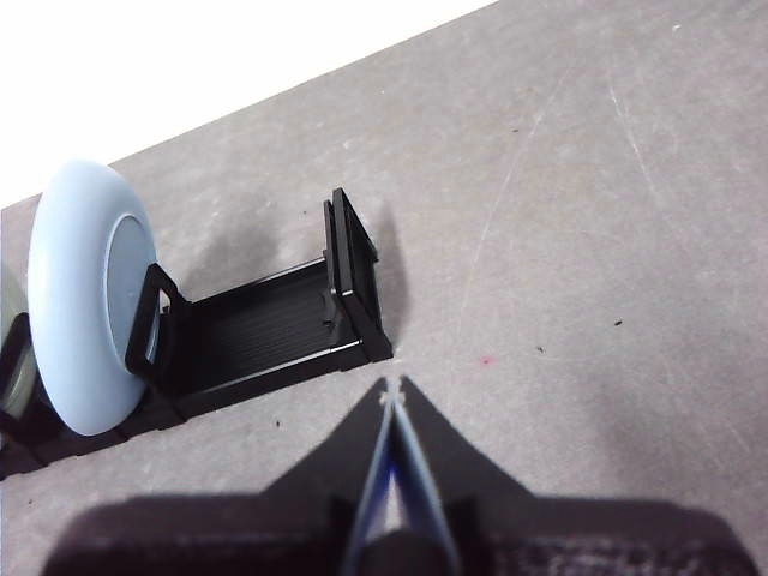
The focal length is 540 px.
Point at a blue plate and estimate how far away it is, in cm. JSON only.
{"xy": [84, 300], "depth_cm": 32.6}
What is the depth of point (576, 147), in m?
0.481
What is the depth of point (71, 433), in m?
0.429
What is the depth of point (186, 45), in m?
0.707
